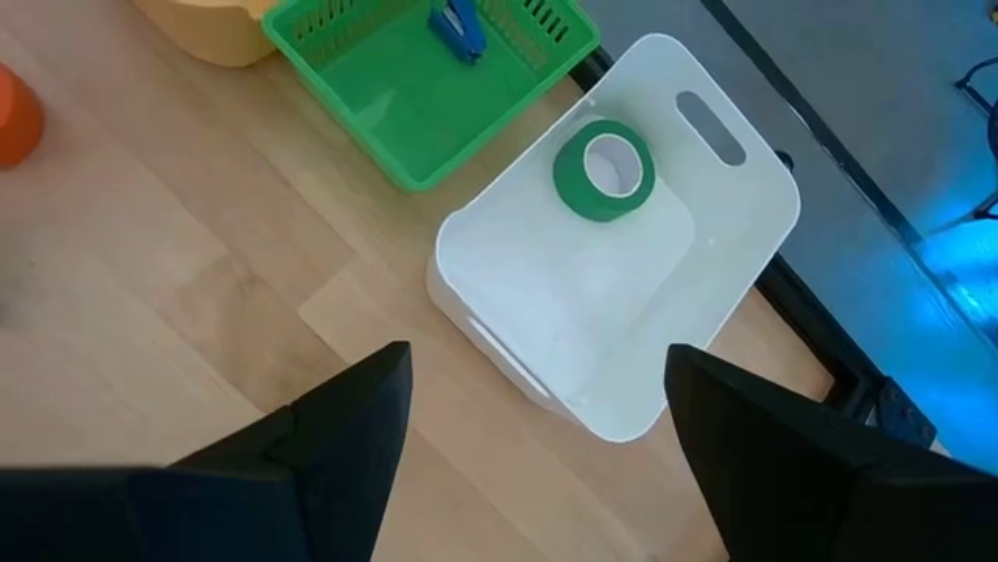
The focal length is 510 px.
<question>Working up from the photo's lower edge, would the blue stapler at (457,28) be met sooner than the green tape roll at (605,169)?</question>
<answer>no</answer>
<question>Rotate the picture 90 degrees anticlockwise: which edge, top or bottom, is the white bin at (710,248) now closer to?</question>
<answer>top</answer>
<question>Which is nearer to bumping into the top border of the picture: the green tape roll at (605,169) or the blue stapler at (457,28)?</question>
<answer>the blue stapler</answer>
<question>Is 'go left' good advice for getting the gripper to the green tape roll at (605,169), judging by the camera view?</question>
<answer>no</answer>
